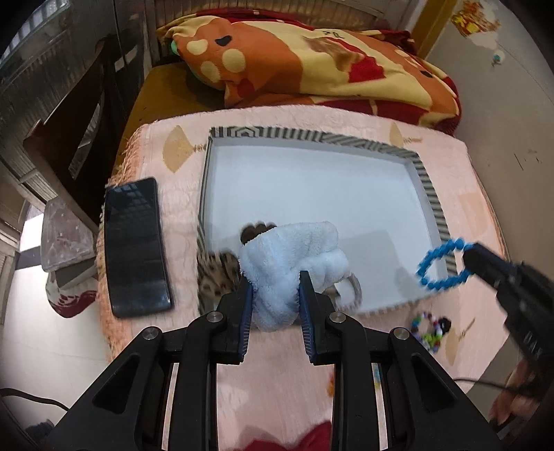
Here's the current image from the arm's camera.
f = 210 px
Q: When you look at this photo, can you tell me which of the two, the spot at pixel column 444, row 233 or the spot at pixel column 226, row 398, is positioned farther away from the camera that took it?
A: spot at pixel column 444, row 233
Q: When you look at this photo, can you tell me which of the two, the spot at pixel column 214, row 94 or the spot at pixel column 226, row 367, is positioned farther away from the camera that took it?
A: spot at pixel column 214, row 94
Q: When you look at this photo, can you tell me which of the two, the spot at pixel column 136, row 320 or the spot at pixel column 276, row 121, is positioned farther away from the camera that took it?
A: spot at pixel column 276, row 121
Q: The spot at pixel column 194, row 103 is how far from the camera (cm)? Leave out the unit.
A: 31
